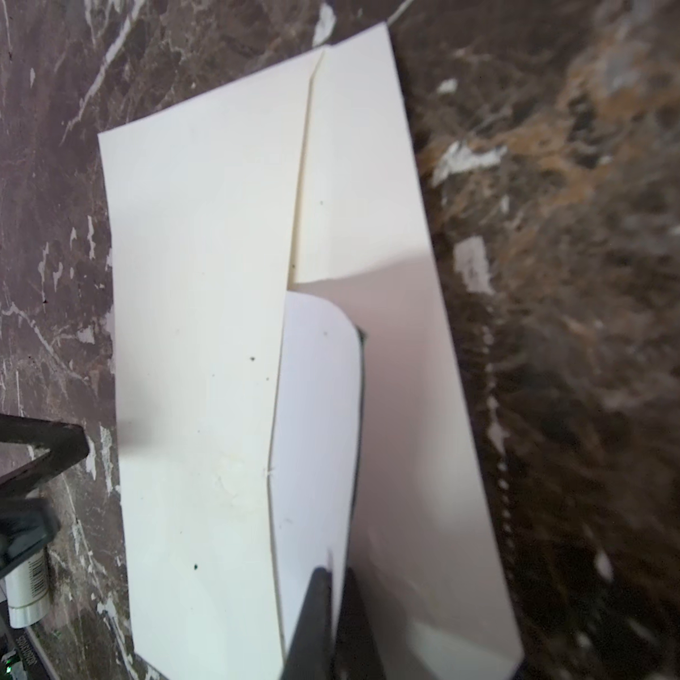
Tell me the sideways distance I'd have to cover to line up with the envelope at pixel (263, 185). left by 18 millimeters
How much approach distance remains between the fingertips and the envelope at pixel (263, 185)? 56 millimeters
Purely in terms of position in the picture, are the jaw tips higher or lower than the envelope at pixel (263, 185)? lower
